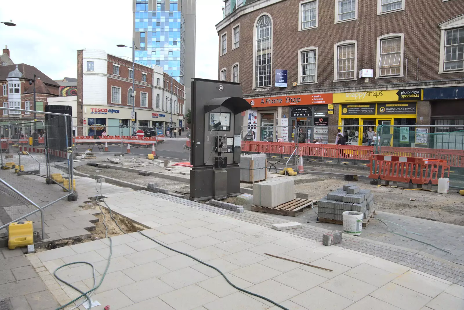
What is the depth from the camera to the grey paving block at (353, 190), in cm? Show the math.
Edge pixels: (346, 190), (360, 189)
True size across the line of sight ≈ 32.3 cm
Apparent size = sqrt((360 - 346)^2 + (190 - 189)^2) = 14 px
Focal length ≈ 330 px
Depth = focal length * true size / apparent size = 330 * 32.3 / 14 = 761.4 cm
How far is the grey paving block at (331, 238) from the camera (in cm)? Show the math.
Edge pixels: (322, 238), (341, 238)
True size across the line of sight ≈ 33.3 cm
Apparent size = 341 - 322 = 19 px
Depth = focal length * true size / apparent size = 330 * 33.3 / 19 = 578.4 cm
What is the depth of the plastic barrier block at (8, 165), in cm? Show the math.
Edge pixels: (1, 166), (15, 164)
True size across the line of sight ≈ 38.8 cm
Apparent size = sqrt((15 - 1)^2 + (166 - 164)^2) = 14 px
Depth = focal length * true size / apparent size = 330 * 38.8 / 14 = 914.6 cm
